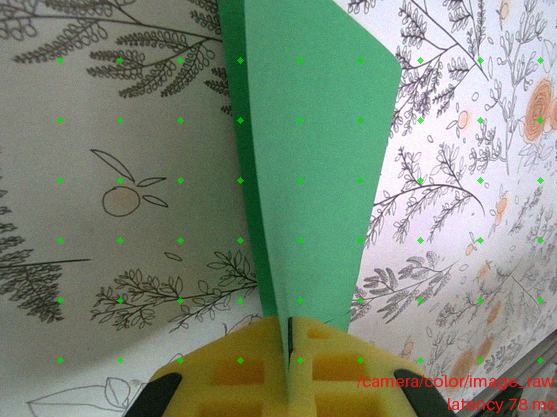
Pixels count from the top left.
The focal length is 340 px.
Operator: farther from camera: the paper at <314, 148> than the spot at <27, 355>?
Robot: Yes
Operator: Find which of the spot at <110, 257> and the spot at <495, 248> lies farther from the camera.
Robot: The spot at <495, 248>
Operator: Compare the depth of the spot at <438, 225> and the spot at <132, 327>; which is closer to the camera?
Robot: The spot at <132, 327>
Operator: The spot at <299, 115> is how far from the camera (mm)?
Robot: 103 mm
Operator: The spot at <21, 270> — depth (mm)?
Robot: 74 mm
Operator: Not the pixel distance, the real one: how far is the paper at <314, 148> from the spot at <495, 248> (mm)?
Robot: 202 mm
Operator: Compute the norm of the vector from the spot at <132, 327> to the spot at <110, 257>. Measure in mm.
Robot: 22 mm
